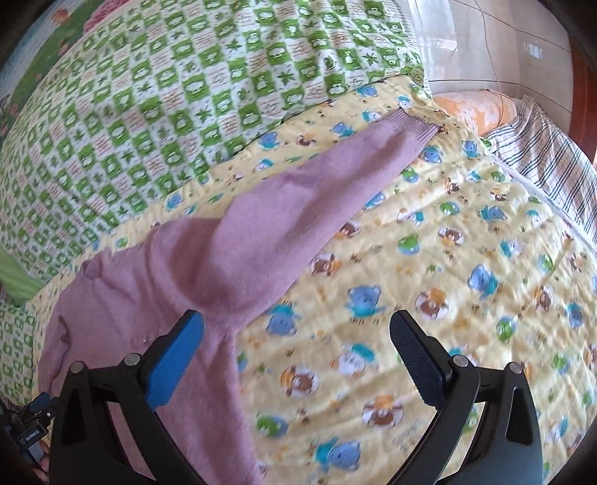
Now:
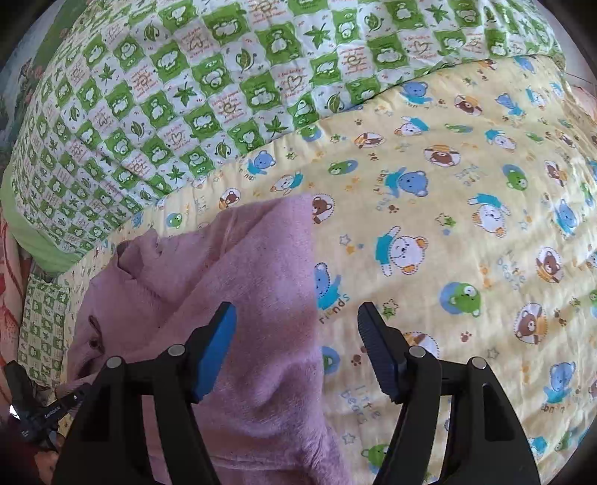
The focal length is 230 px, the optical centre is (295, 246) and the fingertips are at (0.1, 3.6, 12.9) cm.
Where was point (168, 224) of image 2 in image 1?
[118, 245]
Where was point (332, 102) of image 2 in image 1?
[216, 156]
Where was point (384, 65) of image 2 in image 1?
[247, 126]
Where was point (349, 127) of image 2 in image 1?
[224, 172]
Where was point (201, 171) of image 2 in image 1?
[139, 208]
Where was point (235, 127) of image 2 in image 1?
[159, 178]
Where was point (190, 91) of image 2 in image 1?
[131, 154]
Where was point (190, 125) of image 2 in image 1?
[131, 177]
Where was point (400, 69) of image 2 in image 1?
[257, 127]
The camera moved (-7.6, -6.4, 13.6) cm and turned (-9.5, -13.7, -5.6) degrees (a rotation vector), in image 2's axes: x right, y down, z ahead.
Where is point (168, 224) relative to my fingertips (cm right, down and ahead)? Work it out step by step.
Match in image 1: (118, 245)
Lens distortion: noticeable, but triangulation still works here
With the camera's turn undone = (118, 245) rotated by (9.5, 13.7, 5.6) degrees = (193, 196)
Disparity in y = 196 - 224 = -28 px
Pixels from centre = 196 - 246 = -50 px
Depth = (focal length * move down - pixels from centre * move ahead) / disparity = (230 * (-6.4) - (-50) * 13.6) / (-28) = (-1472 - (-680)) / (-28) = -792 / (-28) = 28.3 cm
Right of the camera: about -17.6 cm
Down from the camera: about -3.0 cm
Offset = (right, down, depth) - fingertips = (-17.6, -3.0, 28.3) - (0.1, 3.6, 12.9) = (-17.7, -6.6, 15.4) cm
Would the fingertips close on that exact spot? no
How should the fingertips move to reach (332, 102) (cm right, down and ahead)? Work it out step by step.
Match in image 1: (216, 156)
Lens distortion: too large to triangulate
Depth: about 22.7 cm
Right of the camera: about 4.2 cm
Down from the camera: about -16.7 cm
Offset = (right, down, depth) - fingertips = (4.2, -16.7, 22.7) - (0.1, 3.6, 12.9) = (4.1, -20.3, 9.8) cm
Would the fingertips close on that exact spot? no
